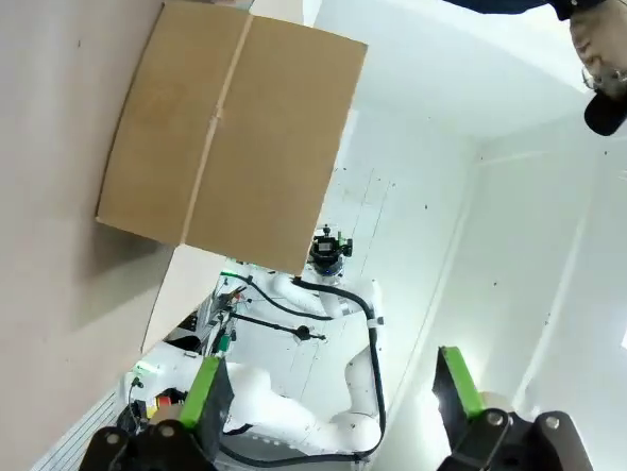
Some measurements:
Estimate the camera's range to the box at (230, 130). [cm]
35.4 centimeters

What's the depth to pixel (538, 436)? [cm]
8.2 centimeters

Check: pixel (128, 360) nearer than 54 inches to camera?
Yep

